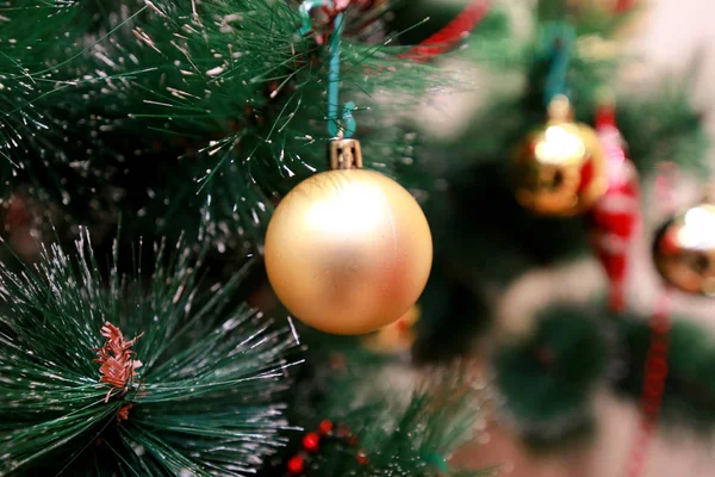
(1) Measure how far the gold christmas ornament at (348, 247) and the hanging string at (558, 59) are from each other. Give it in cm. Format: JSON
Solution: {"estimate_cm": 23.9}
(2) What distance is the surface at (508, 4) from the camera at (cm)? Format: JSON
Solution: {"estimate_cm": 48.6}
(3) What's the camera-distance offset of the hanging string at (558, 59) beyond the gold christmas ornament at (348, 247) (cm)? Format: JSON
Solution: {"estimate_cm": 17.6}
